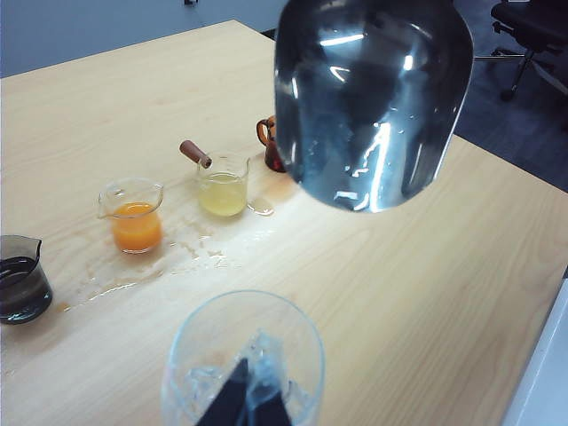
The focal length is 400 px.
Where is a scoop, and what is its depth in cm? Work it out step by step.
Position in the image: (371, 73)
Opposite edges: (276, 106), (461, 106)
Apparent size = 461 - 276 = 185 px
Actual size: about 11.8 cm
Distance from the camera = focal length * actual size / apparent size = 400 * 11.8 / 185 = 25.5 cm
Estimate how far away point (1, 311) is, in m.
0.350
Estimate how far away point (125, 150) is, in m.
0.556
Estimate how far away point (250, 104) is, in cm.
69.0
